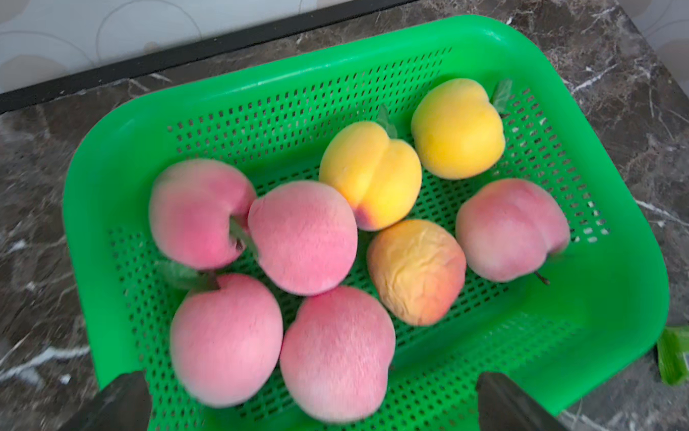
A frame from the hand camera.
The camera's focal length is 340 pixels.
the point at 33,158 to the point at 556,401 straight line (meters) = 0.423
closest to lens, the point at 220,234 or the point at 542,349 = point at 220,234
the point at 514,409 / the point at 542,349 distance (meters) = 0.219
